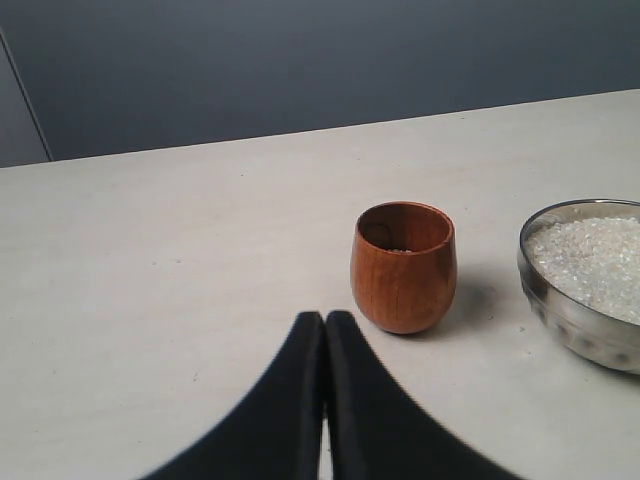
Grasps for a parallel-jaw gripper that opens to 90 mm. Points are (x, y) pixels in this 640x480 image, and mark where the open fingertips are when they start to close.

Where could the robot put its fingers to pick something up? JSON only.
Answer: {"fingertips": [[339, 258], [468, 265]]}

